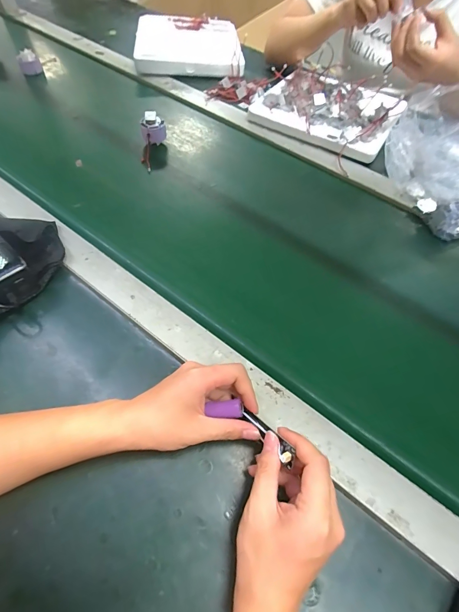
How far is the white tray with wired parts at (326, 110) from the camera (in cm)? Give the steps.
Opposite edges: (255, 99), (382, 145)
True size ≈ 28.5 cm
Size in the image = sqrt((382 - 255)^2 + (145 - 99)^2) = 135 px
Focal length ≈ 320 px
Depth = focal length * true size / size in the image = 320 * 28.5 / 135 = 67.6 cm
